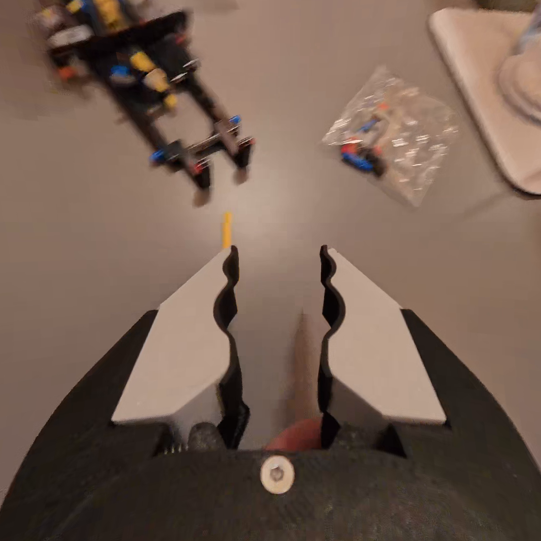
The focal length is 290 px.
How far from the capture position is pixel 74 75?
210 mm

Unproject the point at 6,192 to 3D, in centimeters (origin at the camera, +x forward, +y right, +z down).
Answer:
(17.8, -15.7, -4.6)

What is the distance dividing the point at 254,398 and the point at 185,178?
5.85 inches

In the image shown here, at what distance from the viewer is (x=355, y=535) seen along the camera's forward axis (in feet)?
0.14

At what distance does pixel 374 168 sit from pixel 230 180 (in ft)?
0.37

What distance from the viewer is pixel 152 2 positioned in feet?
0.79

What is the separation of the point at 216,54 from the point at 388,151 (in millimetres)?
161

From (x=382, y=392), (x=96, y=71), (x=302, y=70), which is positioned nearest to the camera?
(x=382, y=392)

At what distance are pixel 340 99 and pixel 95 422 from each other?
10.77 inches

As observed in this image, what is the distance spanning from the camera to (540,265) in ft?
0.73

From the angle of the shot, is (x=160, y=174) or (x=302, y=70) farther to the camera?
(x=302, y=70)

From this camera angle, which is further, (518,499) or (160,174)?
(160,174)

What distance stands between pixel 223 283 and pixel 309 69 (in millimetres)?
236

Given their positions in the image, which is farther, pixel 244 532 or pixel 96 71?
pixel 96 71

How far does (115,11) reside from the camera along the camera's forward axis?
20.6 centimetres

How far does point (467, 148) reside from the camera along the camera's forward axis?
0.821ft

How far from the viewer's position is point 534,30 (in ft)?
0.96

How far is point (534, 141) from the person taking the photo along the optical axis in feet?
0.86

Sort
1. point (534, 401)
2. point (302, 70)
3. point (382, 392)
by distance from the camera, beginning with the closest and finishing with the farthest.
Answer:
point (382, 392), point (534, 401), point (302, 70)

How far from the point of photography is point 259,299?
181 mm

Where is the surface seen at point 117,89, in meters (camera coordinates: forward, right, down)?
(0.203, -0.103, -0.123)

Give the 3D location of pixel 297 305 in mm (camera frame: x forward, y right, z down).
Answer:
(183, 18, 23)

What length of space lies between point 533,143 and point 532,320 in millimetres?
173
